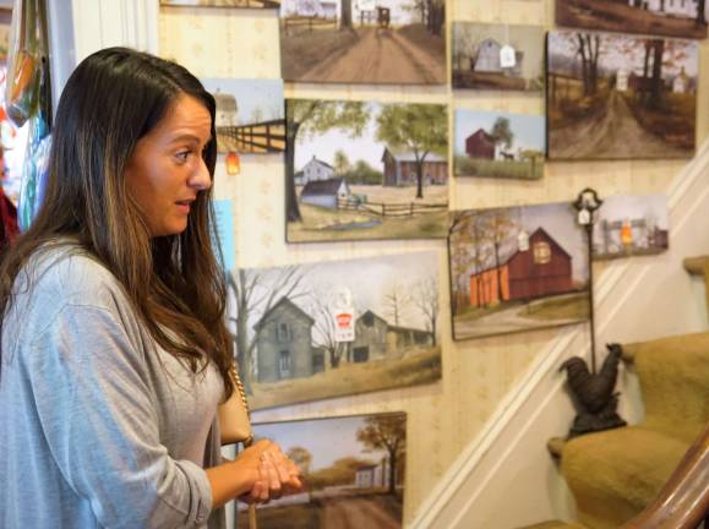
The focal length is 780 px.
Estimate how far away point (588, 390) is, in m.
2.244
